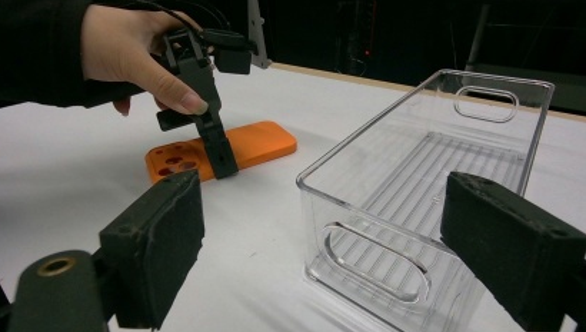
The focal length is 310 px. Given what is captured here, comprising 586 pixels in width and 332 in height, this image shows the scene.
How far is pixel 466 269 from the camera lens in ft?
0.387

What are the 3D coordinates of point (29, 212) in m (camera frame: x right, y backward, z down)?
(-0.231, -0.270, 0.041)

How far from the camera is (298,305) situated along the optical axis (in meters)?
0.186

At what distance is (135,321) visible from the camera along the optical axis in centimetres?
6.5

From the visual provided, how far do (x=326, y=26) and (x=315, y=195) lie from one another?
167.2 centimetres

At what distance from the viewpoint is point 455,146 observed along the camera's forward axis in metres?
0.333

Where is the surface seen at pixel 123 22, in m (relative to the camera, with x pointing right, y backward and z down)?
(-0.127, -0.233, -0.108)

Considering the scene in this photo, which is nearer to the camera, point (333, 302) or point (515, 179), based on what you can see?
point (333, 302)

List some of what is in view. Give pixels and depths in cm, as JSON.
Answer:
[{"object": "case", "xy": [257, 142], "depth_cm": 34.0}]

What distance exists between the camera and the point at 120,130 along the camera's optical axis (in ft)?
1.320

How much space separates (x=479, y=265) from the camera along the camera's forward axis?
0.261 ft

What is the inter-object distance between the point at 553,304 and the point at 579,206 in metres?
0.255

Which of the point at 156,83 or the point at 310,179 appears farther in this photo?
the point at 156,83

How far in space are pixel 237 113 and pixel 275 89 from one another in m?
0.109

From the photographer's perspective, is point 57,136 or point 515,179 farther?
point 57,136

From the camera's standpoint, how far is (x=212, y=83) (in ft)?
0.837

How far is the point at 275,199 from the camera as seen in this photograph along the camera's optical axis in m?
0.272

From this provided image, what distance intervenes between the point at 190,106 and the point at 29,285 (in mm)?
202
